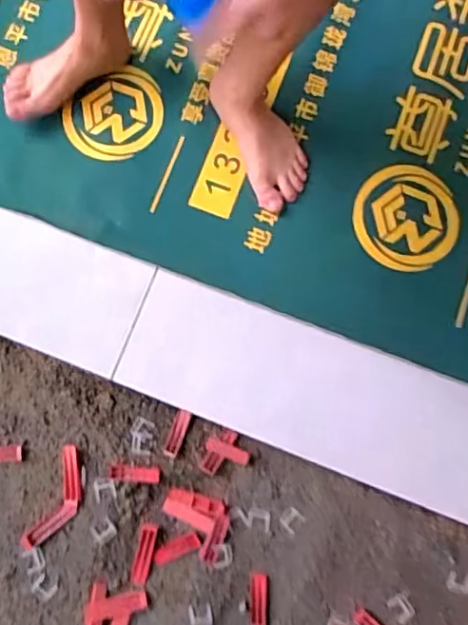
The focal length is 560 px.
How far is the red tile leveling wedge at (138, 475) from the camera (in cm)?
85.9
